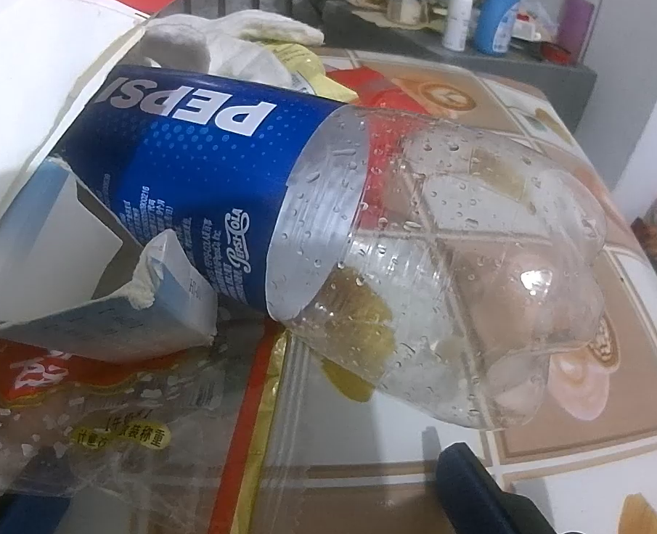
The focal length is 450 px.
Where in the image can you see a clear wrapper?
(115, 422)

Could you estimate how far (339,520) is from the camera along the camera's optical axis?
0.338 feet

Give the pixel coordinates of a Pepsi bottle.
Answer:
(318, 219)

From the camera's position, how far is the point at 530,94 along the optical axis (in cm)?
33.7

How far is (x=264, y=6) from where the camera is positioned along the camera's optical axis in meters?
1.867

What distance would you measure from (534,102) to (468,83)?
60mm

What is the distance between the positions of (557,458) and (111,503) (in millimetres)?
138

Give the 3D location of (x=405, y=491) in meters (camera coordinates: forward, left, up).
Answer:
(0.111, -0.023, -0.061)

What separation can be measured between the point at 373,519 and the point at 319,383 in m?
0.044

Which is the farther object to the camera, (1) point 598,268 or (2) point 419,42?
(2) point 419,42

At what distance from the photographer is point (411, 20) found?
27.86 inches

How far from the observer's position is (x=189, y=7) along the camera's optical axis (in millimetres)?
1784

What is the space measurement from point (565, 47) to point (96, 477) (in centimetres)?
108.6

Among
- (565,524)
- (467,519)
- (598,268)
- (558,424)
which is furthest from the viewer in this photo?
(598,268)

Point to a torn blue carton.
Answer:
(129, 306)

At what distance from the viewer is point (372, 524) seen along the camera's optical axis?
0.339 feet

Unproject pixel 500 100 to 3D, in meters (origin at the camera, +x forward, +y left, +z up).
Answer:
(0.310, -0.135, 0.131)

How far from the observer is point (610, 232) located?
217 millimetres

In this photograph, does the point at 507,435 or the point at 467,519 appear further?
the point at 507,435

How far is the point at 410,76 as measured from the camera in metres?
0.307
